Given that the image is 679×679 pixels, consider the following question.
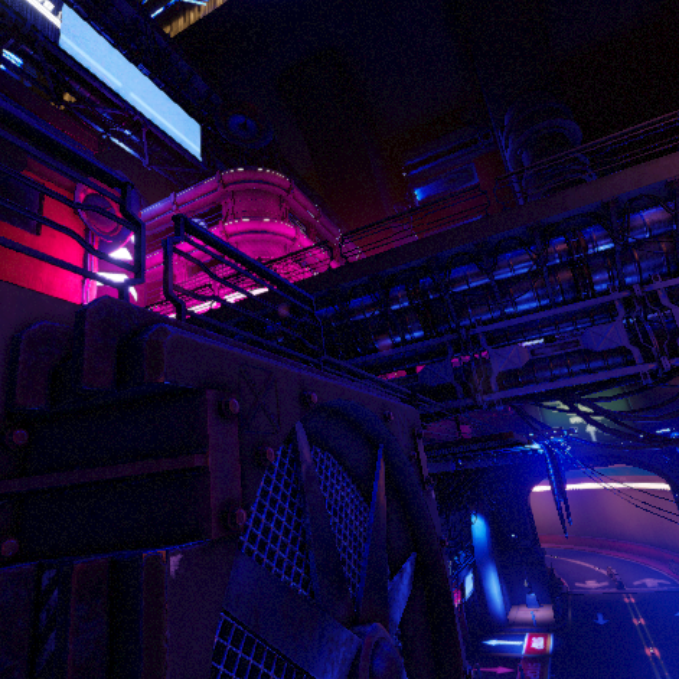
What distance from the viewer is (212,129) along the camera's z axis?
139 feet

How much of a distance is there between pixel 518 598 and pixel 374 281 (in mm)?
41090

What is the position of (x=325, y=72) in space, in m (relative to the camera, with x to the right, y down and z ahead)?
(-2.06, -36.92, 62.52)

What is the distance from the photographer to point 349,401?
369 centimetres

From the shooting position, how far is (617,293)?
1370 cm

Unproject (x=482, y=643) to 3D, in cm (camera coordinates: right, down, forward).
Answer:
(1061, 2267, 3554)

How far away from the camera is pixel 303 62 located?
6261 cm

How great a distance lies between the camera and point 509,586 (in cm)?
4404

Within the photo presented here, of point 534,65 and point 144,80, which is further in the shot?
point 534,65

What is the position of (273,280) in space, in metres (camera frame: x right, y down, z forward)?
(-0.80, -0.71, 5.45)

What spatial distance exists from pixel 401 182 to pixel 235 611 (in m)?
79.9

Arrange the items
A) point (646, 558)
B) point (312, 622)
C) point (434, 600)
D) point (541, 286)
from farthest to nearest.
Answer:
1. point (646, 558)
2. point (541, 286)
3. point (434, 600)
4. point (312, 622)

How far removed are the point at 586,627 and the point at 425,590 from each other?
40654mm

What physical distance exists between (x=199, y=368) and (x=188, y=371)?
0.26 feet

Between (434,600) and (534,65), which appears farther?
(534,65)

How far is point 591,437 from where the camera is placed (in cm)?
4360

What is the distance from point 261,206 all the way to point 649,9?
213 feet

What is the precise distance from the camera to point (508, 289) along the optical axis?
15263 mm

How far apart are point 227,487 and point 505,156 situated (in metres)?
66.5

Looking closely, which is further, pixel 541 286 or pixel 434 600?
pixel 541 286

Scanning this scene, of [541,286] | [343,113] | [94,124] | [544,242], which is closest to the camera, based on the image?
[544,242]

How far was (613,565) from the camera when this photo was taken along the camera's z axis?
54453 mm

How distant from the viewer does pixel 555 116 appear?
1928 inches
